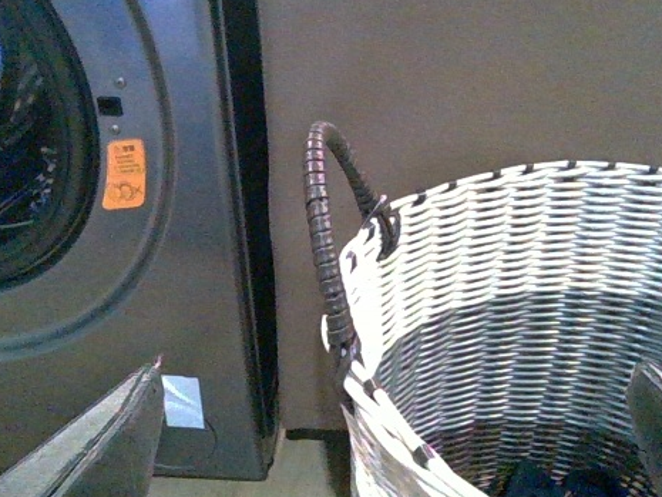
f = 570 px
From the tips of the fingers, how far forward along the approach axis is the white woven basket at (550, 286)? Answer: roughly 13.4 in
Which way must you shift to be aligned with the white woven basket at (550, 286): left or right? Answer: right
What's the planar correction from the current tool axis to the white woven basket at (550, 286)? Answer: 7.1 in to the right, then 8.2 in down
